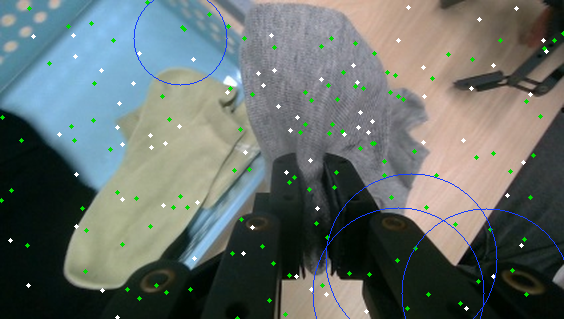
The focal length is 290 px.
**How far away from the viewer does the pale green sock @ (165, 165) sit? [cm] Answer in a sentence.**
It's roughly 23.8 centimeters from the lens.

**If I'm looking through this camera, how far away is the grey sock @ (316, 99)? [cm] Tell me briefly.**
11.6 centimeters.

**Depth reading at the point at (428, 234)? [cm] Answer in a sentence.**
I'd say 28.8 centimeters.

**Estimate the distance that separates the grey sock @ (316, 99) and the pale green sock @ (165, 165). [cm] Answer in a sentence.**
That's roughly 16.7 centimeters.

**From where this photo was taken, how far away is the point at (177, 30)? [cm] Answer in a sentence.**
The camera is 25.1 centimeters from the point at (177, 30).

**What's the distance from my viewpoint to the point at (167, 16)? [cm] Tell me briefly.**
25.0 centimeters, roughly.

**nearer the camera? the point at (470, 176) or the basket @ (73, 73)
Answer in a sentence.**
The basket @ (73, 73) is nearer.

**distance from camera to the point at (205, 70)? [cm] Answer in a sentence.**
The point at (205, 70) sits about 25.4 centimeters away.

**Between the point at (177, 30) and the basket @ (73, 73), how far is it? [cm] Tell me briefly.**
About 9.3 centimeters.

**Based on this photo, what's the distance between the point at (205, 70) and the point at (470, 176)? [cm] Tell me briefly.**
Around 28.3 centimeters, point to point.

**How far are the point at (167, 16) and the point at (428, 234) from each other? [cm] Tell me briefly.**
~31.9 centimeters

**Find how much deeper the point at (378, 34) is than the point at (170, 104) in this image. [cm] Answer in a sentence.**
Depth difference is 4.2 centimeters.

